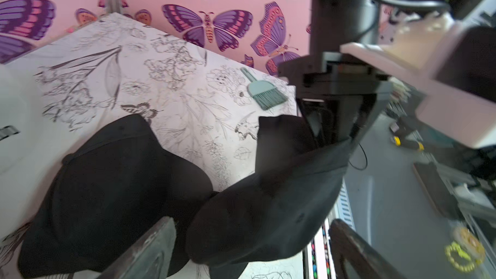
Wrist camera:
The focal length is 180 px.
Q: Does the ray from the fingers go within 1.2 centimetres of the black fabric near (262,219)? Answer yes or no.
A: No
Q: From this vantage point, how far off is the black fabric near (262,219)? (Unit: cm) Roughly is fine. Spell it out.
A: Thirteen centimetres
